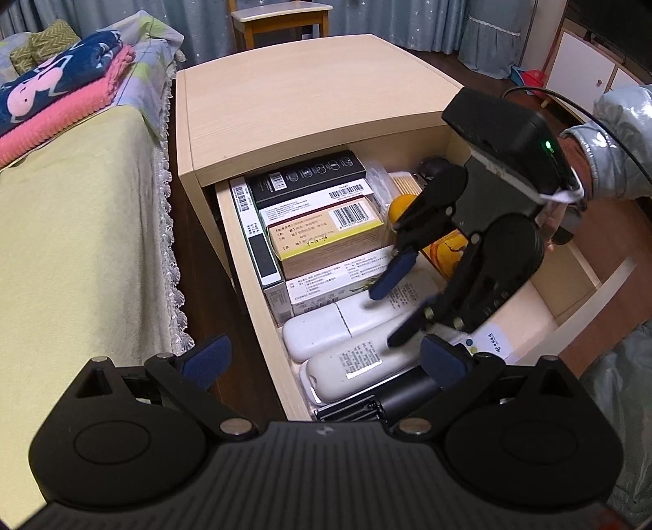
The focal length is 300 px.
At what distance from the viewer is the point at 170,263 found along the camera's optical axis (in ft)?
2.016

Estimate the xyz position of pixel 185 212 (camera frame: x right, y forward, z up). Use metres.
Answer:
(-0.466, 0.914, 0.165)

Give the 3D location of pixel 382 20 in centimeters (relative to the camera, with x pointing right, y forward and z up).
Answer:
(36.0, 158.7, 164.3)

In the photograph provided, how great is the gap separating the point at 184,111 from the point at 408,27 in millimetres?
2038

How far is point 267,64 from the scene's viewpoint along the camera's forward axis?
0.424 metres

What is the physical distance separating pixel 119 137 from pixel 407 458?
710 mm

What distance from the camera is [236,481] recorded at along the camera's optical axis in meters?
0.043

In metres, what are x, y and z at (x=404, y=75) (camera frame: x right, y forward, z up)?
(0.111, 0.387, 0.279)

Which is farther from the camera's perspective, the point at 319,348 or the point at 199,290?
the point at 199,290

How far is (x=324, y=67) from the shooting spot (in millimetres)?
402

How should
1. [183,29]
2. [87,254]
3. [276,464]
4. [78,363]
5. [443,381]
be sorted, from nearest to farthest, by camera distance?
[276,464]
[443,381]
[78,363]
[87,254]
[183,29]

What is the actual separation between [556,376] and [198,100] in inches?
18.49

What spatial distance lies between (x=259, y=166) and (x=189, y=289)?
568 mm

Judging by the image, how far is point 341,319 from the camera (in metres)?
0.304

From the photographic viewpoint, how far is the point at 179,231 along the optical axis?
0.865 meters

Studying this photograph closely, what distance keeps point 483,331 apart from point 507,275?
14.7cm

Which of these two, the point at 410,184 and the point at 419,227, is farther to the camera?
the point at 410,184

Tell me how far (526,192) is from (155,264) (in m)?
0.602

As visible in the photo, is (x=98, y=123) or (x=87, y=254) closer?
(x=87, y=254)

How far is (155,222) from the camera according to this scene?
2.053 feet

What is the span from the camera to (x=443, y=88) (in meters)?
0.365

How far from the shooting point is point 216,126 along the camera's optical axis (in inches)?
12.50

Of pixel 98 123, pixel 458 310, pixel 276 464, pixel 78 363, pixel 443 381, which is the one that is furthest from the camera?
pixel 98 123
